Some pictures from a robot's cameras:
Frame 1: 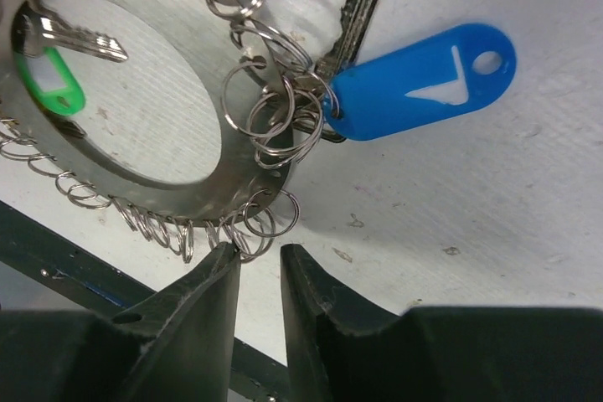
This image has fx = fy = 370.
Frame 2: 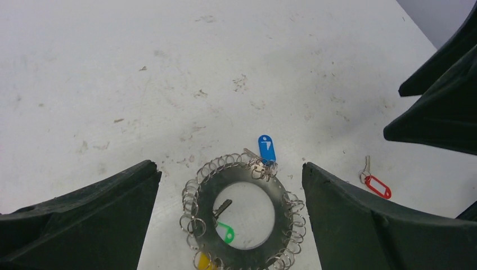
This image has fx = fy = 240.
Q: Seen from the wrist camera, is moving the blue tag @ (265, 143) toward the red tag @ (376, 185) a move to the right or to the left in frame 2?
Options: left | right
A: right
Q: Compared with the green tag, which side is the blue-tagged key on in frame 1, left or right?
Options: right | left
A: right
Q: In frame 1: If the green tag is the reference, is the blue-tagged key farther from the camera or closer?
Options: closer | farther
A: closer
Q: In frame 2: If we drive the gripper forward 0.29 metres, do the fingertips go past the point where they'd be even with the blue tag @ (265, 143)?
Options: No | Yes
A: Yes
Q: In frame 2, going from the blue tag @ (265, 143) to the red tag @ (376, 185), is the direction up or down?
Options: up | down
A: down
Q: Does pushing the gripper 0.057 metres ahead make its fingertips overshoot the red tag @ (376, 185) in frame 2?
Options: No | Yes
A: No
